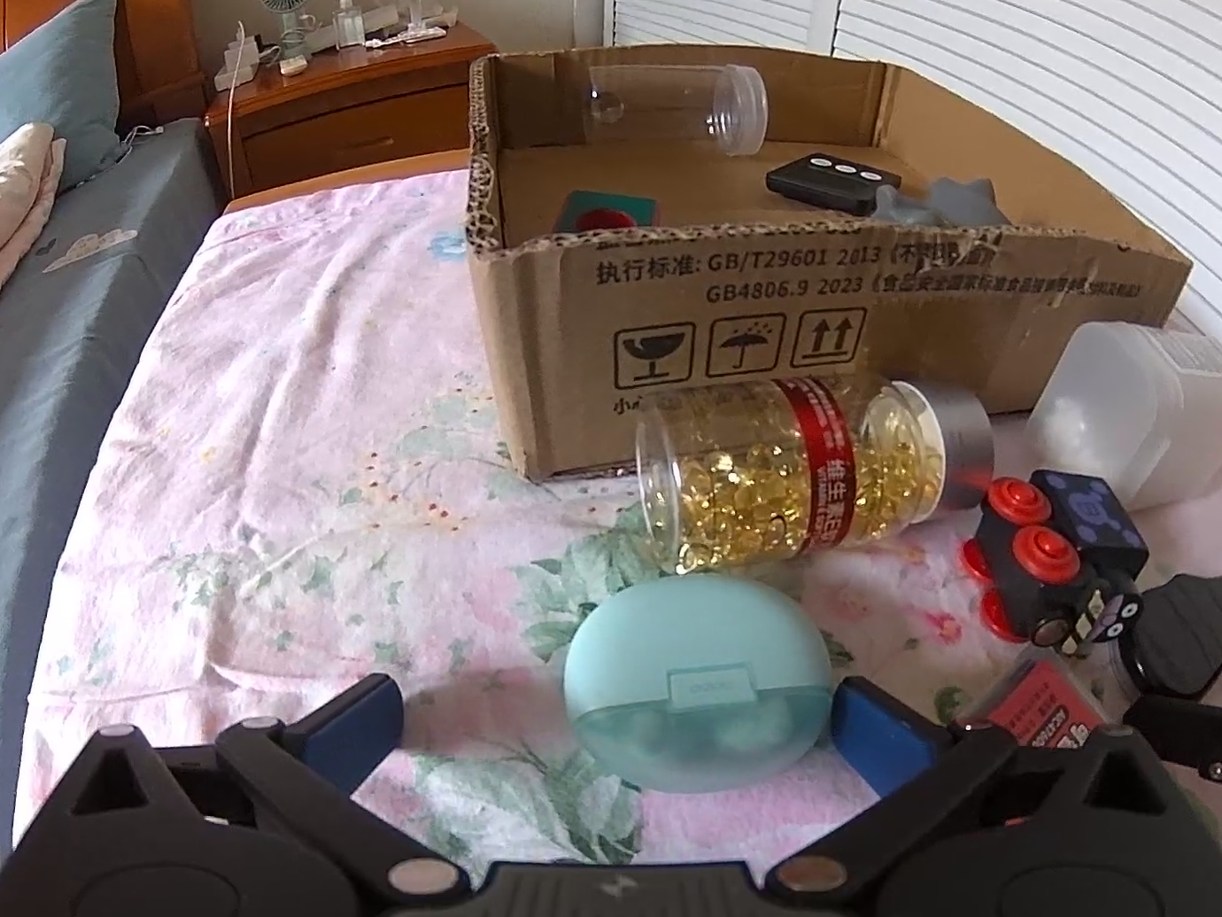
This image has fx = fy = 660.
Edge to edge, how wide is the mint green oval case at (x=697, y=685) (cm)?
5.6 cm
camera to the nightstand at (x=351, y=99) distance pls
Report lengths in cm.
79.3 cm
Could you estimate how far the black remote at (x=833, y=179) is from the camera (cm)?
27.4 cm
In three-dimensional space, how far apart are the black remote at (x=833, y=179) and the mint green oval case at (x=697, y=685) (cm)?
26.1 cm
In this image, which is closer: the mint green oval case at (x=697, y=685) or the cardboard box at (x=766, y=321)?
the mint green oval case
